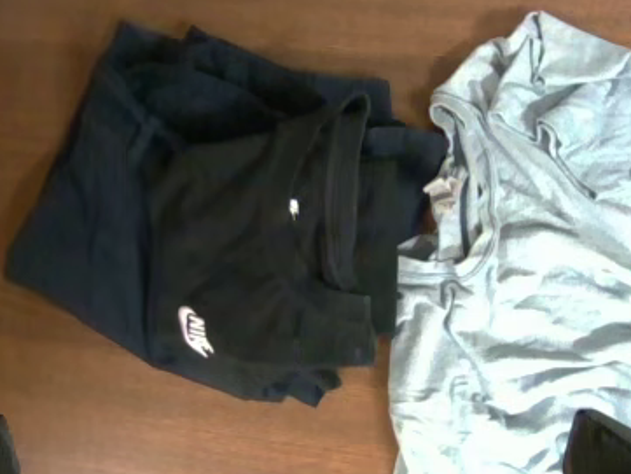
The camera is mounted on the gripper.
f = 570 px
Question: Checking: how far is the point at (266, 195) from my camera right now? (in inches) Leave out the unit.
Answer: 15.3

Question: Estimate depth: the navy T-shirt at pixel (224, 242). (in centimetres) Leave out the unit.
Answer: 39.6

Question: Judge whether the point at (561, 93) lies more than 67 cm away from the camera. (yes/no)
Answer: no

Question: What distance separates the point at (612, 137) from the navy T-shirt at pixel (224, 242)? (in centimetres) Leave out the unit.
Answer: 32.2

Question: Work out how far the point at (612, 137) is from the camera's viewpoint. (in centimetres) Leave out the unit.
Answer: 46.5

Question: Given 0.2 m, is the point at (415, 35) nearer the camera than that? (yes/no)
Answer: no

